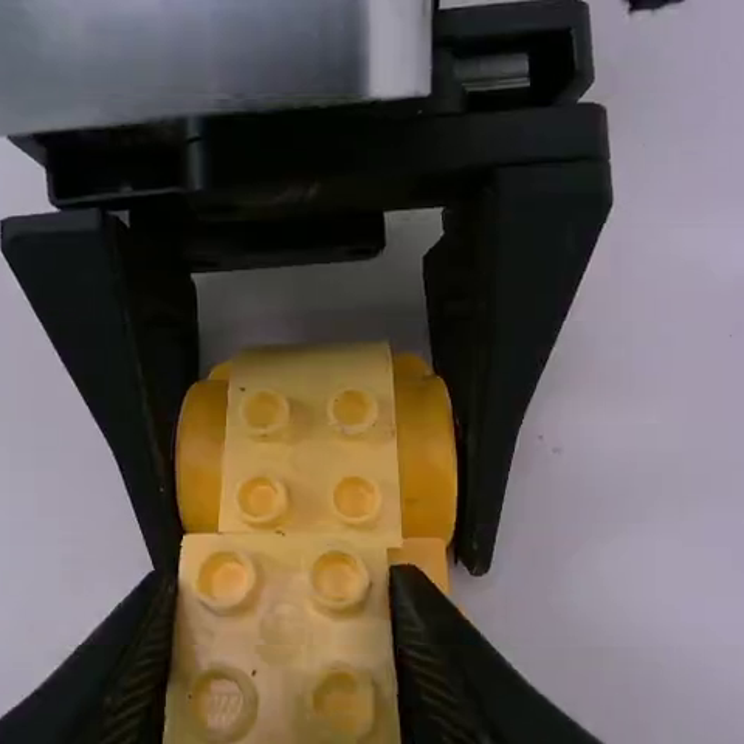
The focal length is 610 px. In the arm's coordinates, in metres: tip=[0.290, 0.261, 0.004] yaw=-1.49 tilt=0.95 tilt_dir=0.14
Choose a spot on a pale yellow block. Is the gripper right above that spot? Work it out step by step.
Pale yellow block: at (279, 662)
Going straight down, the gripper lands at: (288, 602)
Gap right in the image ~ -0.001 m
Gap up in the image ~ -0.009 m
Image right, in the arm's axes = (cos(yaw), sin(yaw)) = (cos(-1.49), sin(-1.49)) = (0.081, -0.997)
Image up, in the arm's axes = (-sin(yaw), cos(yaw)) = (0.997, 0.081)
Move = gap right * image right + gap up * image up = -0.001 * (0.081, -0.997) + (-0.009) * (0.997, 0.081) = (-0.009, 0.000) m
New position = tip + move = (0.290, 0.261) + (-0.009, 0.000) = (0.281, 0.261) m
Distance to move = sqrt((-0.009)**2 + 0.000**2) = 0.009 m
Lined up (within 0.02 m)? 0.009 < 0.02, so yes
